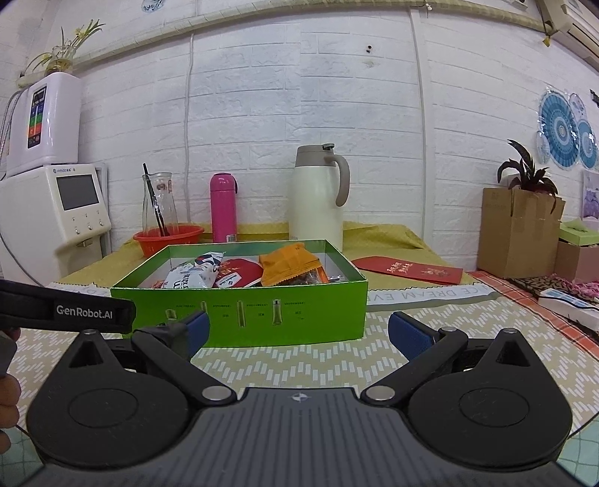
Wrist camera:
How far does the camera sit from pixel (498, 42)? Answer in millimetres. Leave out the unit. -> 607
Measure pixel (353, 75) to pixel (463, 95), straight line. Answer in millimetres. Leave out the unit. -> 355
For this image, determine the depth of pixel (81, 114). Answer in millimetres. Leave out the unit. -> 659
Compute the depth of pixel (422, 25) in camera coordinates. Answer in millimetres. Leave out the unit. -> 613
